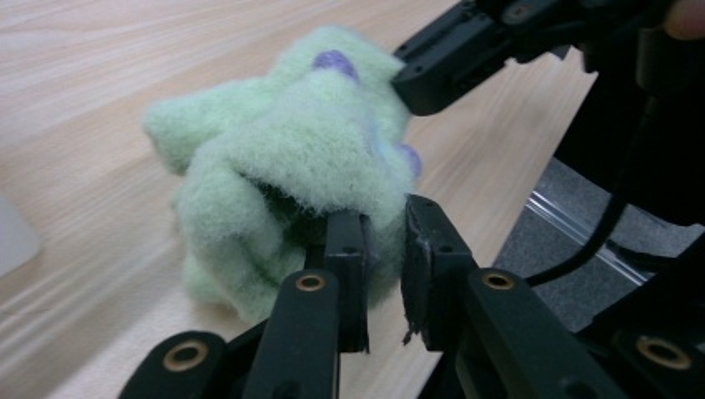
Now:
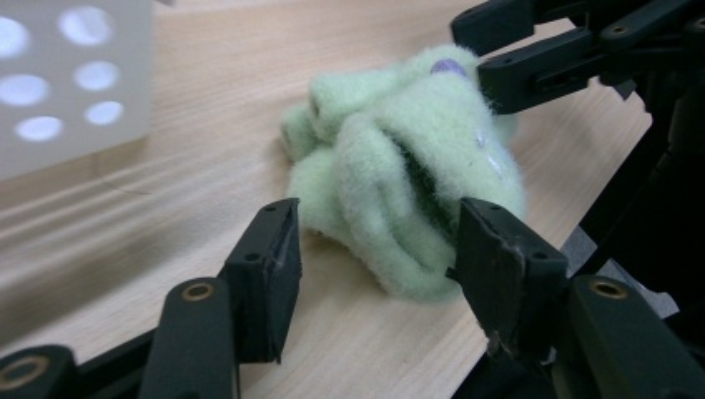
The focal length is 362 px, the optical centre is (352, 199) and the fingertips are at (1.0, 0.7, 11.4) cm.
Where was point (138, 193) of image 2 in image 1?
[39, 312]
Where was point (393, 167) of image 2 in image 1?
[249, 214]
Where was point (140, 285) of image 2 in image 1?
out of view
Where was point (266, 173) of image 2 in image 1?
[173, 253]
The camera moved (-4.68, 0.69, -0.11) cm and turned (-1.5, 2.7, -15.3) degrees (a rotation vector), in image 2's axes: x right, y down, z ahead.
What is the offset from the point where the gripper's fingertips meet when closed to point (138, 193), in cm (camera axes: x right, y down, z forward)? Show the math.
In image 1: (39, 312)
Lens distortion: small
Corrected for the turn = (39, 312) rotated by (1.5, -2.7, 15.3) degrees = (-9, 215)
Parallax in x = -9 - 138 = -147 px
Pixels from centre = -9 - 352 = -361 px
Depth = (focal length * move right - pixels from centre * move ahead) / parallax = (362 * (-4.68) - (-361) * (-0.11)) / (-147) = (-1694.16 - 39.71) / (-147) = -1733.87 / (-147) = 11.8 cm
Right of the camera = (x - centre x) * depth / focal length = (138 - 352) * 11.8 / 362 = -7.0 cm
Down from the camera = (y - centre y) * depth / focal length = (193 - 199) * 11.8 / 362 = -0.2 cm
From the fingertips = (right, down, depth) - fingertips = (-7.0, -0.2, 11.8) - (1.0, 0.7, 11.4) = (-8.0, -0.9, 0.4) cm
If I closed now, would that point be between the fingertips? no
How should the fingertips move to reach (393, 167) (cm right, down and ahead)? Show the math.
In image 1: (249, 214)
Lens distortion: small
Corrected for the turn = (249, 214) rotated by (1.5, -2.7, 15.3) degrees = (231, 174)
Parallax in x = 231 - 393 = -162 px
Pixels from centre = 231 - 352 = -121 px
Depth = (focal length * move right - pixels from centre * move ahead) / parallax = (362 * (-4.68) - (-121) * (-0.11)) / (-162) = (-1694.16 - 13.31) / (-162) = -1707.47 / (-162) = 10.5 cm
Right of the camera = (x - centre x) * depth / focal length = (393 - 352) * 10.5 / 362 = 1.2 cm
Down from the camera = (y - centre y) * depth / focal length = (167 - 199) * 10.5 / 362 = -0.9 cm
From the fingertips = (right, down, depth) - fingertips = (1.2, -0.9, 10.5) - (1.0, 0.7, 11.4) = (0.2, -1.6, -0.9) cm
If I closed now, would that point be between the fingertips? no
